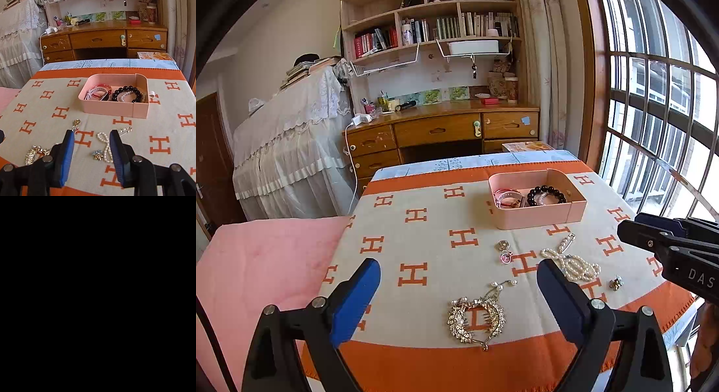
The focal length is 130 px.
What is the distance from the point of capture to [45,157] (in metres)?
0.07

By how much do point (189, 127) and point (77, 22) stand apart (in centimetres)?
148.0

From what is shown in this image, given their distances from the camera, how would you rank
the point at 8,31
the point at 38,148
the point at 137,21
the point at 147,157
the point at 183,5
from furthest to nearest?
the point at 8,31, the point at 137,21, the point at 183,5, the point at 38,148, the point at 147,157

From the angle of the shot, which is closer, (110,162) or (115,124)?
(110,162)

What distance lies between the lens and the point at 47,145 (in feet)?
0.95

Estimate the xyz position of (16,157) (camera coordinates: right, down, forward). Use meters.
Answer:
(-0.202, 0.150, 0.262)

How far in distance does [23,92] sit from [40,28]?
110.0cm

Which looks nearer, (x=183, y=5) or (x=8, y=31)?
(x=183, y=5)

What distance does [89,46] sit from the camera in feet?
3.63

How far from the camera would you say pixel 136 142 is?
0.879 ft

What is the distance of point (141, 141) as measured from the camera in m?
0.27

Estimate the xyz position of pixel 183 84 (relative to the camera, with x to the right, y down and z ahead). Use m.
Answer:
(0.302, -0.047, 0.393)

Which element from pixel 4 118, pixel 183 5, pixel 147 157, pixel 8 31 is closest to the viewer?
pixel 147 157

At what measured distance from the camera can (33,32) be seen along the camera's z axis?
118.1 cm

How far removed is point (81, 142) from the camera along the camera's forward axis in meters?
0.29

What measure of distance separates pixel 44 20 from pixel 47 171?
5.254ft

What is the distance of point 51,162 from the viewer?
7.2 cm

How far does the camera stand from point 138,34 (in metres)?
0.93

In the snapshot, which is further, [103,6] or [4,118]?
[103,6]

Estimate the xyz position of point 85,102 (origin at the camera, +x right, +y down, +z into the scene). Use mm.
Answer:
(-30, 13, 332)

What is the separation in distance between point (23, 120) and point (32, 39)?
1173mm

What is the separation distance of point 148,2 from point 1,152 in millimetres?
1592

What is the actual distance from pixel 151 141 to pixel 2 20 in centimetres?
195.1
